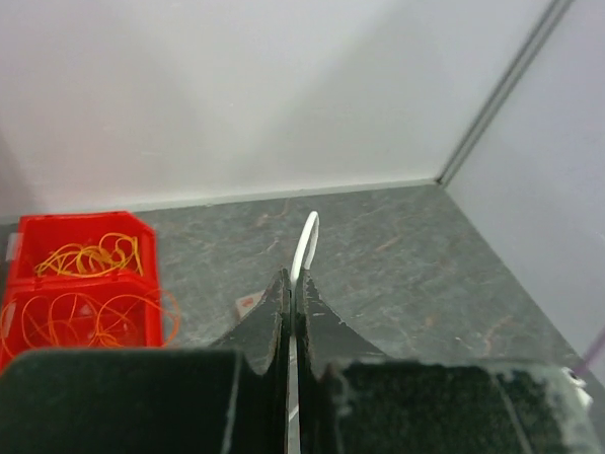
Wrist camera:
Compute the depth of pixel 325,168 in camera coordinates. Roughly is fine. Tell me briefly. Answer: Around 34 inches.
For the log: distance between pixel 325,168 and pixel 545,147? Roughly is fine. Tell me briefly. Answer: Estimated: 18 inches.
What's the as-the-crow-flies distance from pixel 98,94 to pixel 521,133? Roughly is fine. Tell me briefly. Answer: Somewhere around 32 inches.
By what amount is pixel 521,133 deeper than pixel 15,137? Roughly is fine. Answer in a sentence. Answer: Pixel 521,133 sits 11 inches further back.
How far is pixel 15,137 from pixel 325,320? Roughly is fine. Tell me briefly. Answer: About 26 inches apart.
